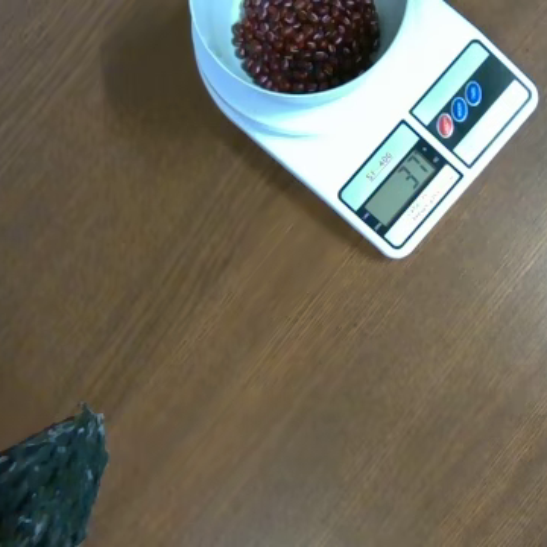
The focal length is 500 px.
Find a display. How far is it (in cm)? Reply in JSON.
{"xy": [411, 175], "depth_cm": 32.9}
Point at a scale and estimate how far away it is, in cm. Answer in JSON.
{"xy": [388, 142], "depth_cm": 32.6}
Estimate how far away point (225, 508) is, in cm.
33.9
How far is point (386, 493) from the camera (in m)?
0.339
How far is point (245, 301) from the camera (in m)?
0.345
